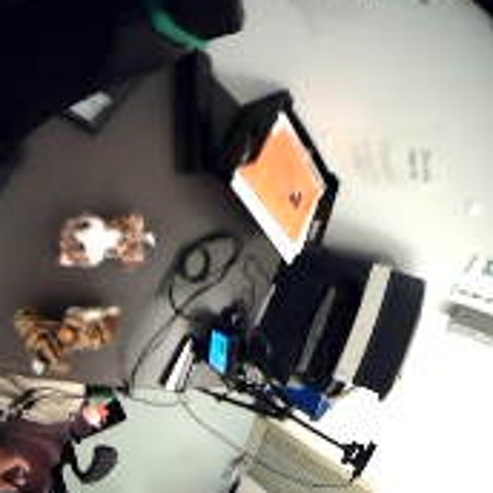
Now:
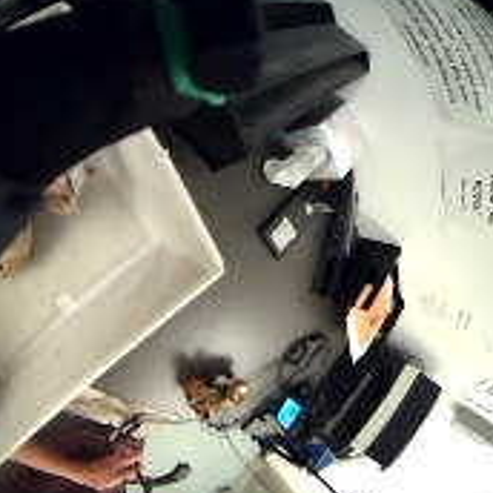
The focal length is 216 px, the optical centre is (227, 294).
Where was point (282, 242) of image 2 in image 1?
[101, 117]
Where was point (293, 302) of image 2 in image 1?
[159, 194]
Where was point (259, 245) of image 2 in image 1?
[77, 132]
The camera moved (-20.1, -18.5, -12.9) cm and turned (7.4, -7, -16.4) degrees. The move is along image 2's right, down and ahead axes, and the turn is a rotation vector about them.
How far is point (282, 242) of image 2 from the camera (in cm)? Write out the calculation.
Same point in image 1: (101, 117)
Lens distortion: too large to triangulate
Estimated depth: about 43.8 cm
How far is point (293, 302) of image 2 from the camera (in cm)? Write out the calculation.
Same point in image 1: (159, 194)
Lens distortion: too large to triangulate
Estimated depth: about 54.7 cm
